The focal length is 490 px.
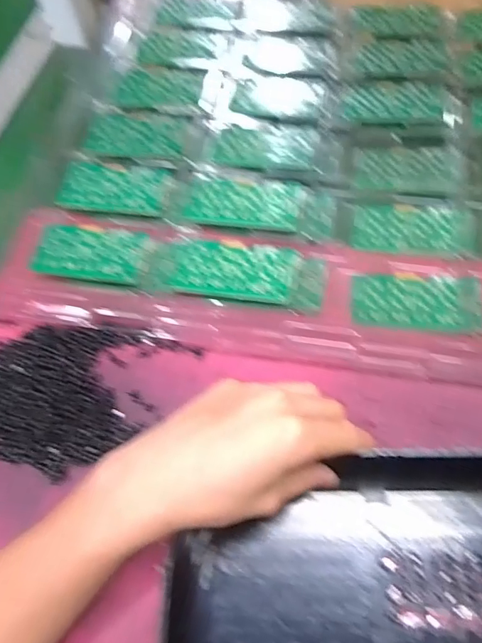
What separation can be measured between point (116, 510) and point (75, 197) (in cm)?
29.0

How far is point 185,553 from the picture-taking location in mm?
295

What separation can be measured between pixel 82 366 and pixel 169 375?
0.220 ft

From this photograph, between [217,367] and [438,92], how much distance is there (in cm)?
33.4

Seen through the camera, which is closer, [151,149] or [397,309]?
[397,309]

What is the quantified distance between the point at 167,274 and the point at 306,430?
0.19m

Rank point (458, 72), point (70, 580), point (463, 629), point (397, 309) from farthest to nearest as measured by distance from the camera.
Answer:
point (458, 72) > point (397, 309) > point (463, 629) > point (70, 580)

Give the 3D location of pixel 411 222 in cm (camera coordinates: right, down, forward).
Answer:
(14.3, -8.2, 41.3)

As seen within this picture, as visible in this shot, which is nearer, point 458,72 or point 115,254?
point 115,254

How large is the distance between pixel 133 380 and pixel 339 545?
182 millimetres

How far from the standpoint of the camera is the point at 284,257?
0.38 meters

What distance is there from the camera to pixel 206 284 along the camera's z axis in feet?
1.26

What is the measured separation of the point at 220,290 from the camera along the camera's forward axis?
37.8 centimetres

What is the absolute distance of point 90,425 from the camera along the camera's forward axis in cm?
35.1

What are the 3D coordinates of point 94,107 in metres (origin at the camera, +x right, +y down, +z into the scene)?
(-0.146, -0.213, 0.492)

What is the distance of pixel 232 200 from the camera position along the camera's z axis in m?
0.42

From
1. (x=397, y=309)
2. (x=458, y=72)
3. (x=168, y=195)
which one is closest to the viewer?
(x=397, y=309)

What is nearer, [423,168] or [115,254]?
[115,254]

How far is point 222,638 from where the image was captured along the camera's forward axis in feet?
0.94

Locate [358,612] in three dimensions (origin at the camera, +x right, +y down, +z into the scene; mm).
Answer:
(68, 169, 287)

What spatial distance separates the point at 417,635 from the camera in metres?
0.28

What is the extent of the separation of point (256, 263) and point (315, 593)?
22.8 cm

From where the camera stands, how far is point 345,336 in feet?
1.12
